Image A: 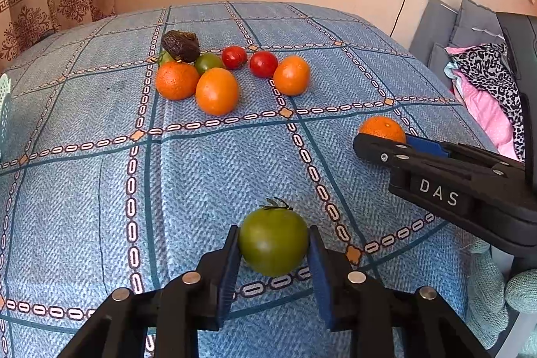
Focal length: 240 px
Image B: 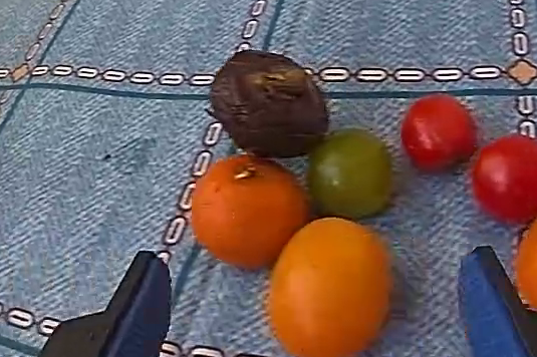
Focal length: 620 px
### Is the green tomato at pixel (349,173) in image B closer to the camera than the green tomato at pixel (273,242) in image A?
No

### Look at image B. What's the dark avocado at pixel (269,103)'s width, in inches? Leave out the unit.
1.6

